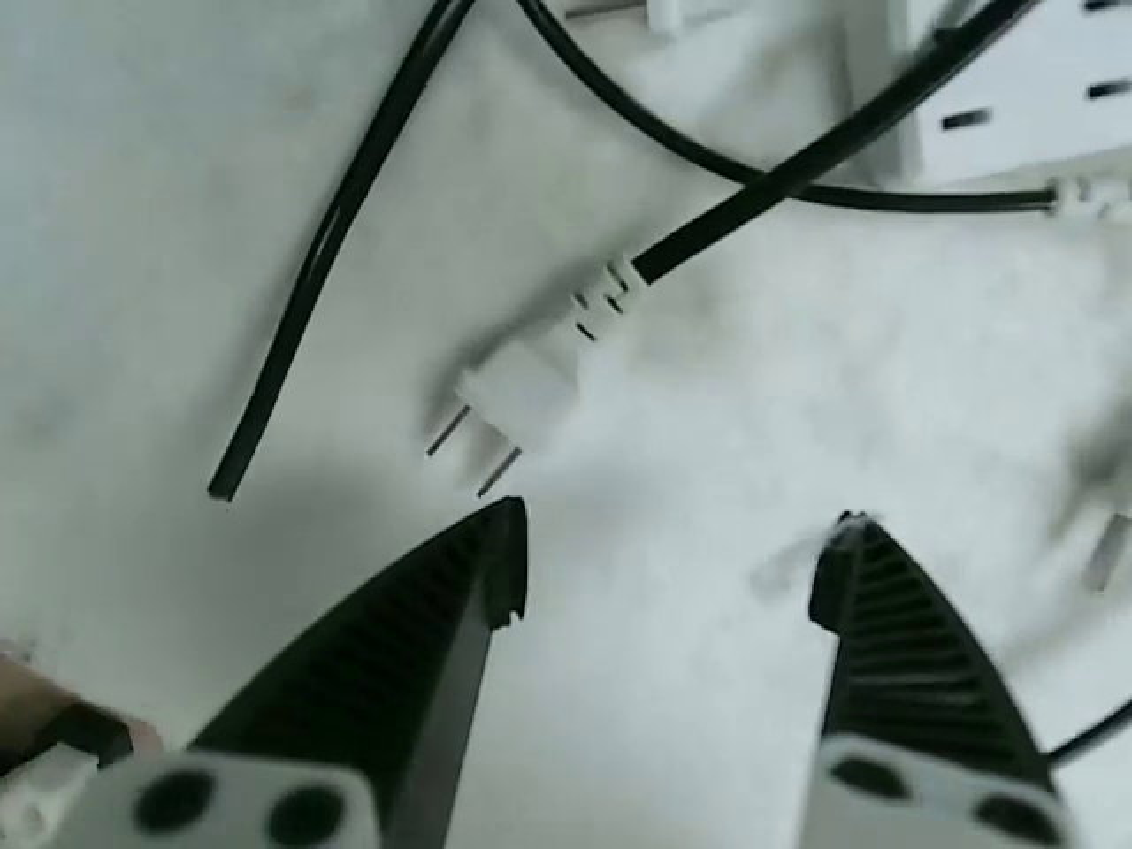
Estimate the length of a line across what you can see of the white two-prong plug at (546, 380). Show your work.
True span: about 1.8 cm
Edges: (512, 336), (570, 411)
Span in the image = sqrt((570 - 512)^2 + (411 - 336)^2) = 95 px
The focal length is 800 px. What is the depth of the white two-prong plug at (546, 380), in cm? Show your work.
Depth = focal length * true span / span in the image = 800 * 1.8 / 95 = 15.2 cm
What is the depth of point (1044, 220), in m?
0.14
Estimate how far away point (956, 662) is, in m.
0.10
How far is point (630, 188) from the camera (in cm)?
14.4
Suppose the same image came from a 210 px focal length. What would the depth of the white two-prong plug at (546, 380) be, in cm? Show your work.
Depth = focal length * true span / span in the image = 210 * 1.8 / 95 = 4.0 cm
